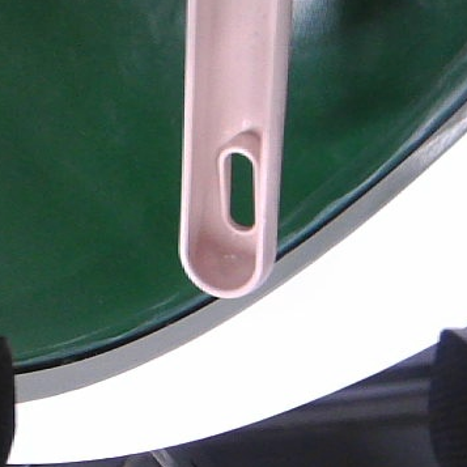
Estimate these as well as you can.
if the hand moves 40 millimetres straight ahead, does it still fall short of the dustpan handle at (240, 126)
yes
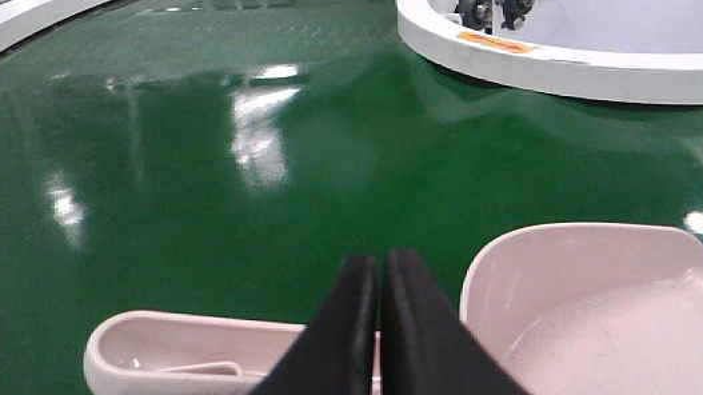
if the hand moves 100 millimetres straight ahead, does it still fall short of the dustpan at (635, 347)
yes
